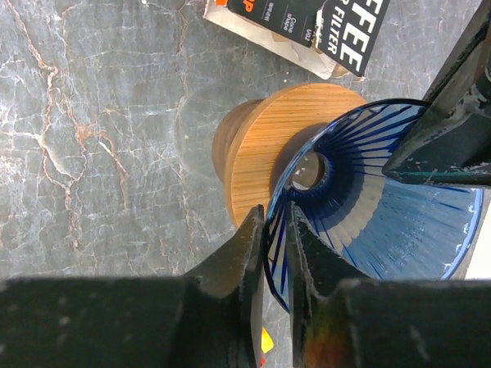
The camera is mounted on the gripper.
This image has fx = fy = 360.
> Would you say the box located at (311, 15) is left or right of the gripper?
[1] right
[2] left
1
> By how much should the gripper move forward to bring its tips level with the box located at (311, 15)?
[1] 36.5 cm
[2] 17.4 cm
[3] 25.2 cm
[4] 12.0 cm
2
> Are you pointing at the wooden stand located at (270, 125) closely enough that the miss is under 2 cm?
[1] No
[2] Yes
2
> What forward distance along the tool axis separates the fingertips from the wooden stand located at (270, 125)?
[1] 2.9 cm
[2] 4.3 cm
2
